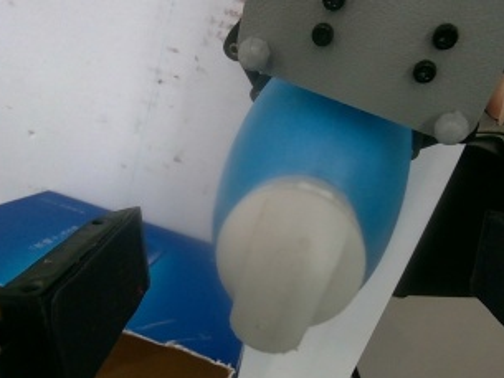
Would a ruler show the white cap at pixel x=291, y=248 as wider than 2.1 centimeters? True or false?
Answer:
true
